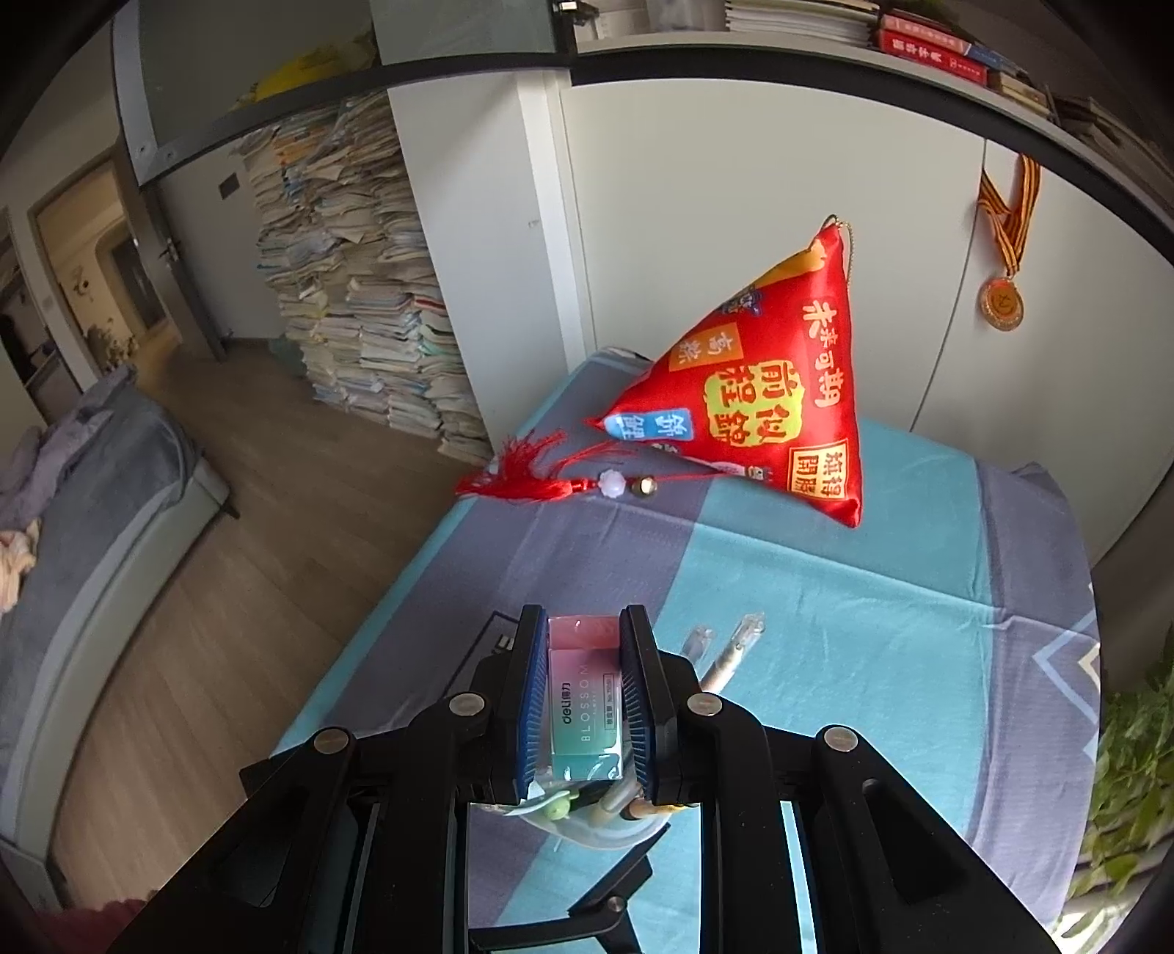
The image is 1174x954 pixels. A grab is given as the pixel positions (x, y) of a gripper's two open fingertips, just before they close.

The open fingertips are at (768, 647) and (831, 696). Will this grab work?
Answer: No

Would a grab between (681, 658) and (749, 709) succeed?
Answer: Yes

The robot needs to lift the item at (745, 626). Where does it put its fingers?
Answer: [[691, 648], [756, 699]]

